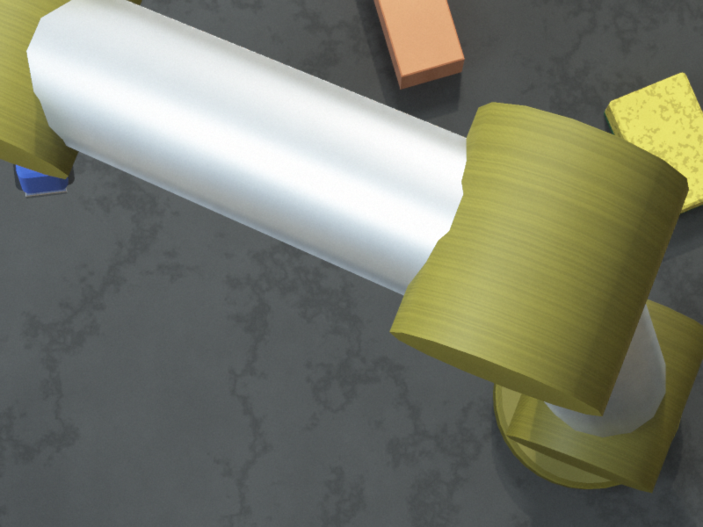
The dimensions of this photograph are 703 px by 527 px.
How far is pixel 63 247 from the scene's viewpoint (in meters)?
1.378

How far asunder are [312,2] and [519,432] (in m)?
0.370

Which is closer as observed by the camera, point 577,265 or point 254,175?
point 577,265

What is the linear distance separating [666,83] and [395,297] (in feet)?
0.774

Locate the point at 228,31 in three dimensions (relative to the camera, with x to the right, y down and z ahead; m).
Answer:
(-0.087, -0.163, 1.395)

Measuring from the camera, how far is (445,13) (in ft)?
4.439

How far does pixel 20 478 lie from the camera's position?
53.51 inches

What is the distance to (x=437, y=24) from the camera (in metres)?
1.352

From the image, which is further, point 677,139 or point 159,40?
point 677,139

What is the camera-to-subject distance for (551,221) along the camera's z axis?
79.9 centimetres

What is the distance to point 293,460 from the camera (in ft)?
4.460

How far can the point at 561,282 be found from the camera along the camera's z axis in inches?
31.35

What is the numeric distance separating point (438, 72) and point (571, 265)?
23.11 inches

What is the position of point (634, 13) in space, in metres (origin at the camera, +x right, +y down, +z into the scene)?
(0.199, -0.176, 1.395)

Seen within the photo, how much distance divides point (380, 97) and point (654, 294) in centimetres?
23.5

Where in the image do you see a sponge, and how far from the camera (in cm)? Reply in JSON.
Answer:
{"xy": [664, 128], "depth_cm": 134.9}

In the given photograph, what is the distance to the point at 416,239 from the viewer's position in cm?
82.9
